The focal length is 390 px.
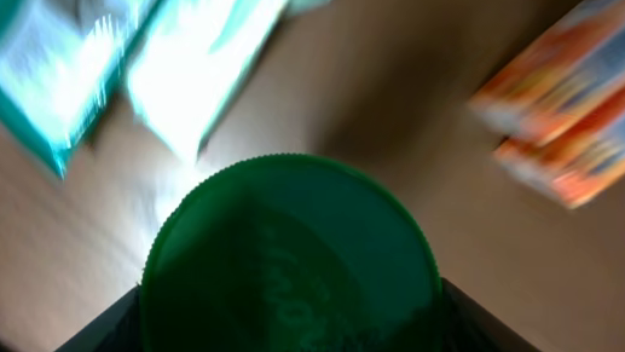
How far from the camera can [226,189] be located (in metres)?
0.082

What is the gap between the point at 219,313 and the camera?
0.258 feet

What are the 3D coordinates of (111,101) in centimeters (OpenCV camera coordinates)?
(-12.3, -4.6, 23.2)

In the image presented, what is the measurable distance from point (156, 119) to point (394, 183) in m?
0.143

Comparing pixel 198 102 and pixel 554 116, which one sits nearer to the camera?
pixel 554 116

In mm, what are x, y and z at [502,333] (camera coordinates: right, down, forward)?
(33, 27, 70)

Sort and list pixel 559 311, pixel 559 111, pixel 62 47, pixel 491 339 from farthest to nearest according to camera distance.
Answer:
pixel 559 311
pixel 62 47
pixel 559 111
pixel 491 339

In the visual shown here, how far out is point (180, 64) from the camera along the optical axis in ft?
0.654

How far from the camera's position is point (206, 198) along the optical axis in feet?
0.267

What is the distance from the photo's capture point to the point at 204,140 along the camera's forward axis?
0.766 feet

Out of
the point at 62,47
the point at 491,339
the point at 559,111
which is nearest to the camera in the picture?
the point at 491,339

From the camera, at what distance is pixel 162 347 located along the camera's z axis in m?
0.076

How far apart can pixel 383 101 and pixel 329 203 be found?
154 mm

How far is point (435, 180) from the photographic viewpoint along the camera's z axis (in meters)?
0.233

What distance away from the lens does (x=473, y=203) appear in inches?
9.23

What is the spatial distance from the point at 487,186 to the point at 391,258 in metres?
0.171

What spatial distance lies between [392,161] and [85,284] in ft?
0.724

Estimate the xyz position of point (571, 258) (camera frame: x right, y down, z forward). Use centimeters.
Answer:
(15.0, 4.8, 23.9)

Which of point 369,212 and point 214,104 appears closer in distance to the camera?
point 369,212

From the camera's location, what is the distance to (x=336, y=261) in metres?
0.082

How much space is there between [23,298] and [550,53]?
1.160ft

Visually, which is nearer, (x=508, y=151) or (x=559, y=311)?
(x=508, y=151)

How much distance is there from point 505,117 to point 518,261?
3.80 inches
